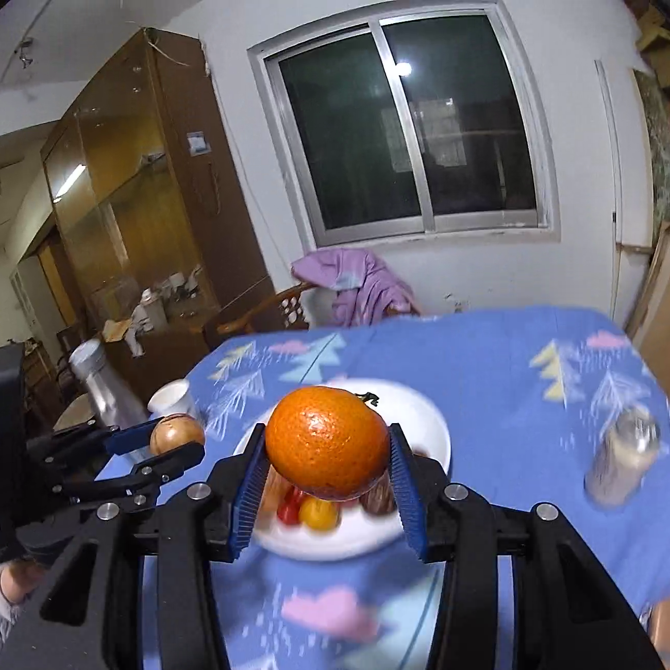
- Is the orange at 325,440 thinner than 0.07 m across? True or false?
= True.
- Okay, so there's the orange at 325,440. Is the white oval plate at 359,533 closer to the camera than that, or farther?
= farther
